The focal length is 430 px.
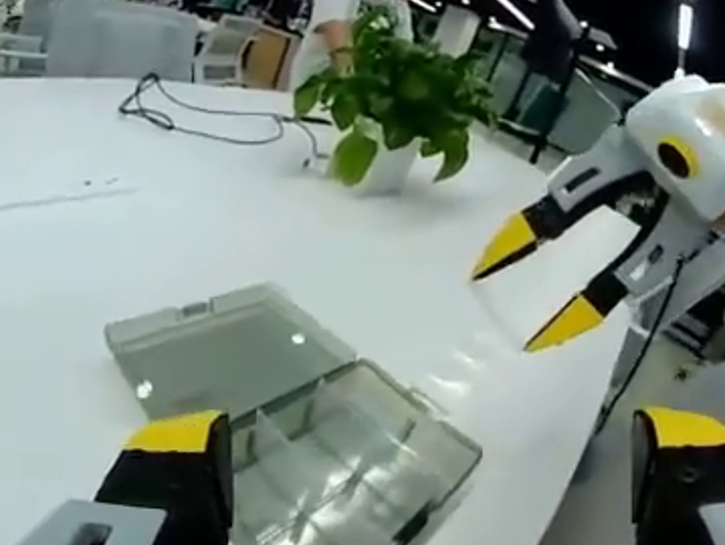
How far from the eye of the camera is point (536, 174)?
1.538m

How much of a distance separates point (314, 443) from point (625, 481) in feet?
0.799

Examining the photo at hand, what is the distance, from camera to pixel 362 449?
29.3 centimetres

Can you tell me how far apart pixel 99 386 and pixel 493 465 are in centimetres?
30.6

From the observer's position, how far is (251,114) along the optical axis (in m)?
0.930

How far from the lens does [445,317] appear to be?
48.1 cm

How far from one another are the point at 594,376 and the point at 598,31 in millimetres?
5276

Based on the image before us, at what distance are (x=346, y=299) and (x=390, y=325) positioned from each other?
5.5 cm

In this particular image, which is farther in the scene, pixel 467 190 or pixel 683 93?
pixel 467 190

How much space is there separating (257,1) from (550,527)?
16.948 feet

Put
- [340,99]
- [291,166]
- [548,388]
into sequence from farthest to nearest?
[291,166] > [340,99] > [548,388]

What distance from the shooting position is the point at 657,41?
363.4cm

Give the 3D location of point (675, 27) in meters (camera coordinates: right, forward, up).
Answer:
(3.405, 3.173, 2.698)

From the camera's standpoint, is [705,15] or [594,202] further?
[705,15]

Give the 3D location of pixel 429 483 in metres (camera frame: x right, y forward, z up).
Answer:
(0.043, 0.280, -0.155)

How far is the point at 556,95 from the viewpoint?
173.2 centimetres

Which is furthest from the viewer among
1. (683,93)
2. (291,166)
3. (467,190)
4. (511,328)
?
(467,190)

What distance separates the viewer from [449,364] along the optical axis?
413 mm

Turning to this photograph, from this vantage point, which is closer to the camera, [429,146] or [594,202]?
[594,202]

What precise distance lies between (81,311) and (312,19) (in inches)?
58.52

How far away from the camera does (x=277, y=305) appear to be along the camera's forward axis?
36.4 cm

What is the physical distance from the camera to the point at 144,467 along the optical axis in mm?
80

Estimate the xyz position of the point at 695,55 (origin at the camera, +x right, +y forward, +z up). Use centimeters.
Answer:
(386.7, 337.2, 252.0)
